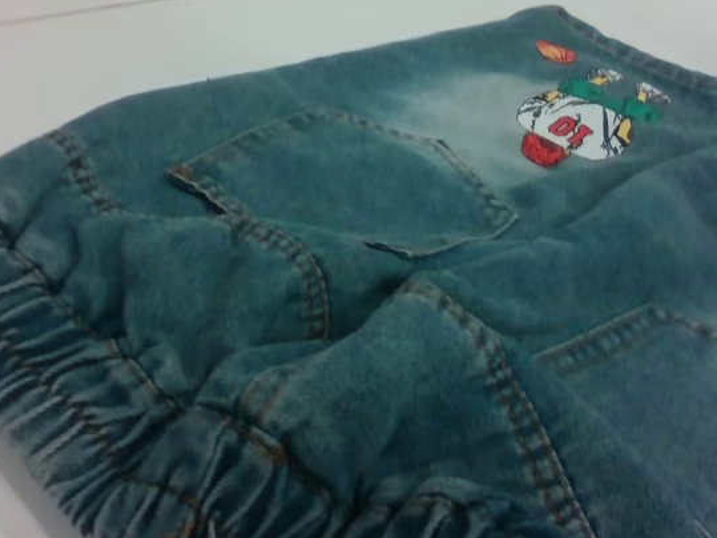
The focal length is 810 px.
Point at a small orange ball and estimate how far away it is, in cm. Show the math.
Location: (556, 52)
Endpoints: (536, 46), (575, 59)
Apparent size = sqrt((575 - 536)**2 + (59 - 46)**2) = 41 px
Physical size ~ 2.6 cm
Depth = focal length * physical size / apparent size = 810 * 2.6 / 41 = 51.4 cm
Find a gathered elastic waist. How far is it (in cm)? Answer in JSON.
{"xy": [67, 425], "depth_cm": 24.3}
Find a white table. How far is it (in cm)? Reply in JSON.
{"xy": [67, 37], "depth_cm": 42.0}
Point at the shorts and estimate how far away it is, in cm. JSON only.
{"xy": [398, 305], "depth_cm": 27.9}
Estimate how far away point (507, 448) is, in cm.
25.2
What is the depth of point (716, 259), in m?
0.365
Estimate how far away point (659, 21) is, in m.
0.645
